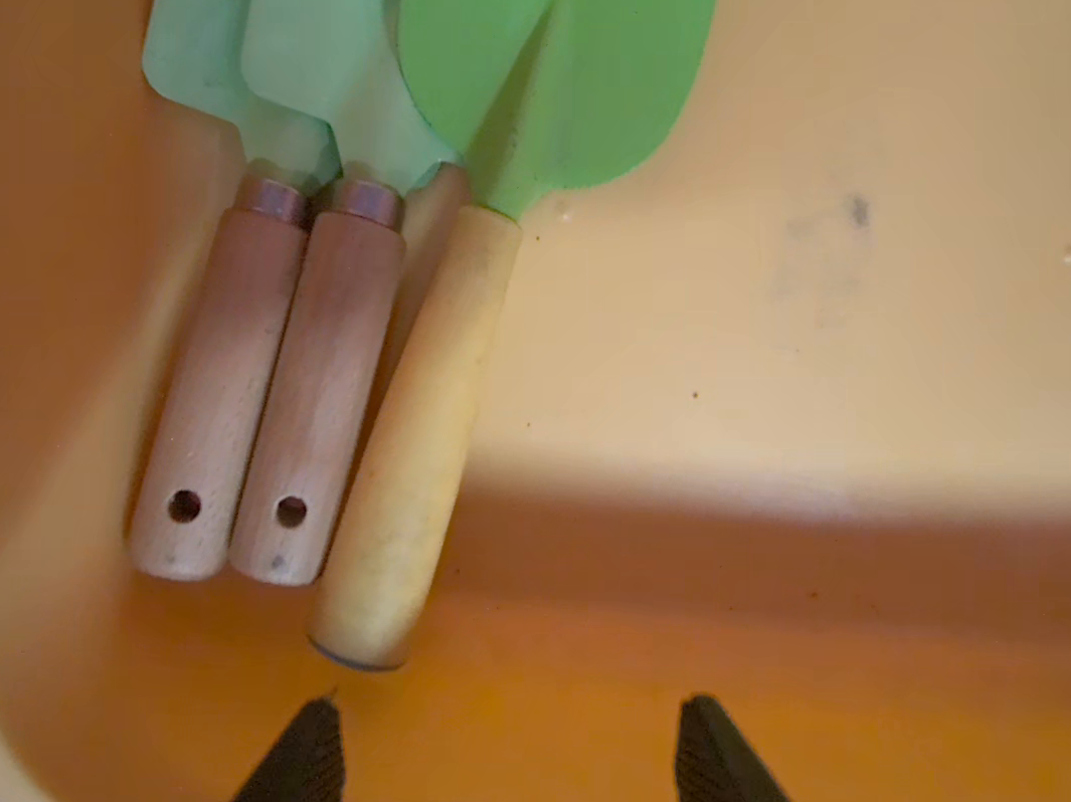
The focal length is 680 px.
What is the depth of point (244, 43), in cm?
15.0
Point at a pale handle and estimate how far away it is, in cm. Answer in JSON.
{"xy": [381, 567], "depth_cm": 14.8}
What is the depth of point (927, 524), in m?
0.18
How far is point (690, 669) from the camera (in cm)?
17.4
